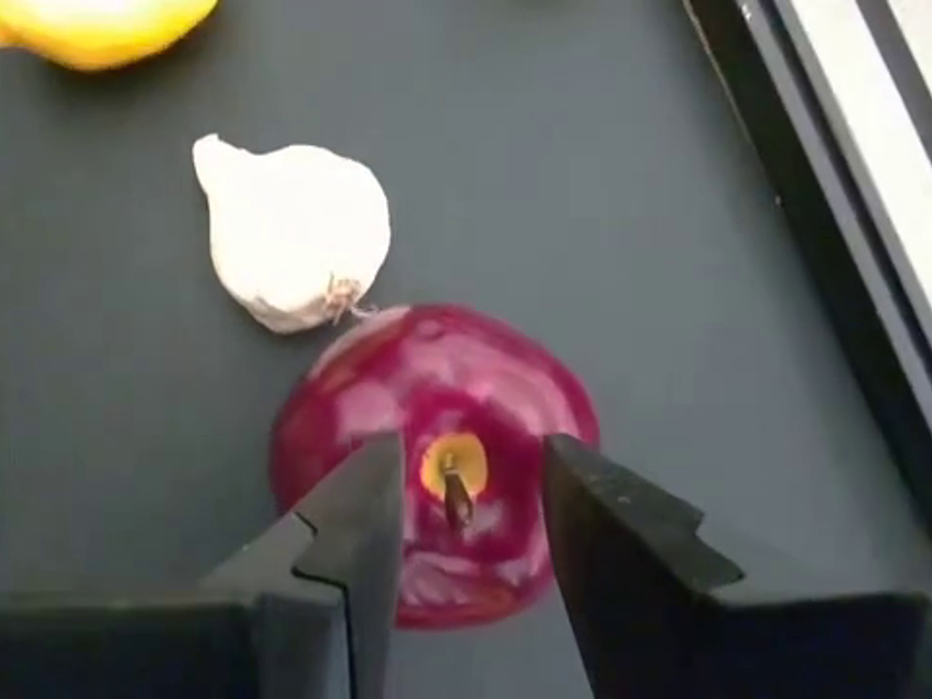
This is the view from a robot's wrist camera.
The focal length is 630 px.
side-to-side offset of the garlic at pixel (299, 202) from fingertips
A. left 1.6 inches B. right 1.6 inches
A
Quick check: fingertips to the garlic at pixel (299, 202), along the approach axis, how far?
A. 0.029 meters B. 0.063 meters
B
